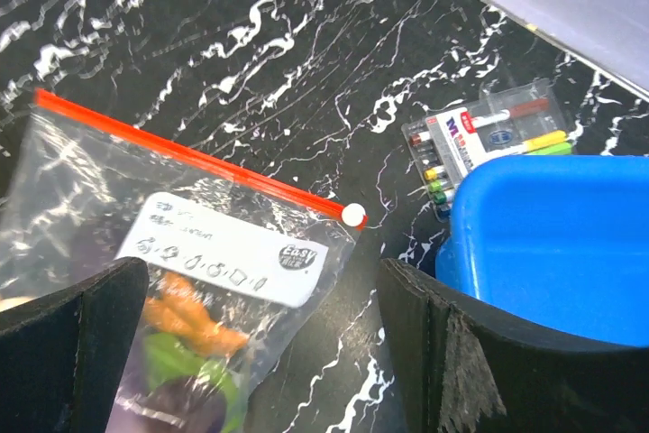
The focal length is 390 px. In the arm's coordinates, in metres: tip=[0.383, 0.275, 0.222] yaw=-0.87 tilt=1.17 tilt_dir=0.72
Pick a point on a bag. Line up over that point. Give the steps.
Bag: pixel (115, 175)
Going straight down, the gripper lands at: (276, 306)
Offset right in the image ≈ -0.151 m
Offset up in the image ≈ 0.122 m
Image right, in the arm's axes = (cos(yaw), sin(yaw)) = (cos(-0.87), sin(-0.87)) = (0.645, -0.764)
Image up, in the arm's axes = (-sin(yaw), cos(yaw)) = (0.764, 0.645)
Move = offset right × image right + offset up × image up = -0.151 × (0.645, -0.764) + 0.122 × (0.764, 0.645) = (-0.004, 0.194) m
Target = tip + move = (0.383, 0.275) + (-0.004, 0.194) = (0.379, 0.469) m
Length of the move = √((-0.004)² + 0.194²) = 0.194 m
Lined up before the move (within 0.02 m)? 0.194 ≥ 0.02, so no
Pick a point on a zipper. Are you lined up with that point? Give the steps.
Zipper: pixel (50, 101)
Going straight down, the gripper lands at: (276, 306)
Offset right in the image ≈ -0.224 m
Offset up in the image ≈ 0.201 m
Image right, in the arm's axes = (cos(yaw), sin(yaw)) = (cos(-0.87), sin(-0.87)) = (0.645, -0.764)
Image up, in the arm's axes = (-sin(yaw), cos(yaw)) = (0.764, 0.645)
Move = offset right × image right + offset up × image up = -0.224 × (0.645, -0.764) + 0.201 × (0.764, 0.645) = (0.009, 0.301) m
Target = tip + move = (0.383, 0.275) + (0.009, 0.301) = (0.392, 0.576) m
Length of the move = √(0.009² + 0.301²) = 0.301 m
Lined up (within 0.02 m)? 0.301 ≥ 0.02, so no
